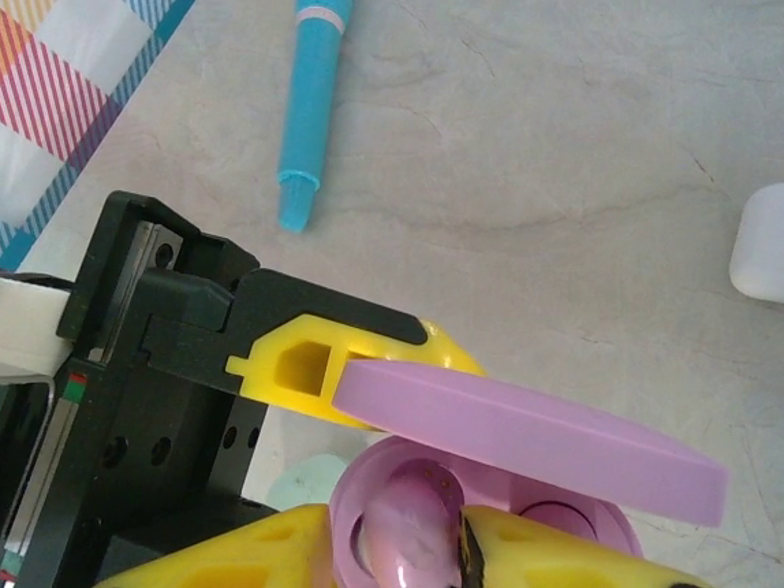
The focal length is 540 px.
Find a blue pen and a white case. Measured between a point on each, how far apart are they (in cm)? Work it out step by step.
Blue pen: at (313, 110), depth ≈ 39.3 cm
White case: at (781, 246), depth ≈ 24.8 cm
Difference across the image ≈ 26.8 cm
Depth difference = 39.3 - 24.8 = 14.5 cm
Total distance = √(difference across the image² + depth difference²) = √(26.8² + 14.5²) = 30.5 cm
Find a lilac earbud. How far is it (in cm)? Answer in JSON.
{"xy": [414, 539], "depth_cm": 9.0}
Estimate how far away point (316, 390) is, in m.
0.109
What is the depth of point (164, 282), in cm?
10.7
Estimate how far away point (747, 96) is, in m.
0.296
